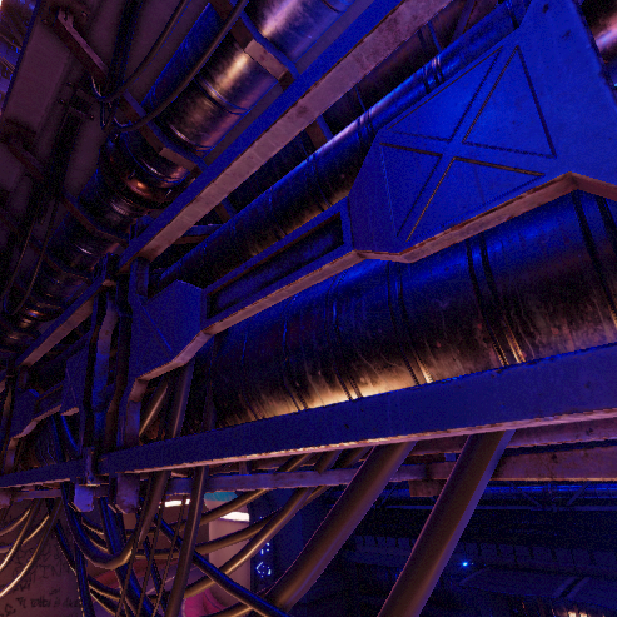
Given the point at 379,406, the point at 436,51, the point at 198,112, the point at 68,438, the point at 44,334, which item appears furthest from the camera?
the point at 44,334

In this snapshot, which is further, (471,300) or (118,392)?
(118,392)

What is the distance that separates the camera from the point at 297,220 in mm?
3275

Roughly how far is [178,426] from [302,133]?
308cm

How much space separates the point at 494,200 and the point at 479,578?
2213 cm

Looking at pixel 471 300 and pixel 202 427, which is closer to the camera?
pixel 471 300

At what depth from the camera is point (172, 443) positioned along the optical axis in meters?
2.80

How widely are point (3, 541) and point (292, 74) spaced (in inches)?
758

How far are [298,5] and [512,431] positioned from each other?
3.56 meters

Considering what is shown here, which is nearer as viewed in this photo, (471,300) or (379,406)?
(379,406)

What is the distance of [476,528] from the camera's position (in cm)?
2239

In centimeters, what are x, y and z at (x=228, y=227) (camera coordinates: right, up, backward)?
(-76, 75, -381)

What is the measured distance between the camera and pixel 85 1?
13.4 feet

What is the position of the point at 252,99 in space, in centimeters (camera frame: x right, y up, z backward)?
(-59, 210, -425)

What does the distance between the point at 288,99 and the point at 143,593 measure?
4111mm

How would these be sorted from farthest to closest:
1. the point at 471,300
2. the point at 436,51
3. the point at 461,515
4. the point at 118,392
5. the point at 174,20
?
1. the point at 118,392
2. the point at 436,51
3. the point at 174,20
4. the point at 461,515
5. the point at 471,300

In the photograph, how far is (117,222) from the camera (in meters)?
5.72

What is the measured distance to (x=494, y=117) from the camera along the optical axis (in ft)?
5.68

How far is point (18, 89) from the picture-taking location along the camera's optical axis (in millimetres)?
4787

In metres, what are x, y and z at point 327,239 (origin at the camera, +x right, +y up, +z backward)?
(0.10, 0.39, -2.41)

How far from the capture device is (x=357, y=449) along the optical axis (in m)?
3.59

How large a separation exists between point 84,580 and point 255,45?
6.07 m

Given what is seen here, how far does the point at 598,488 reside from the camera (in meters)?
17.5
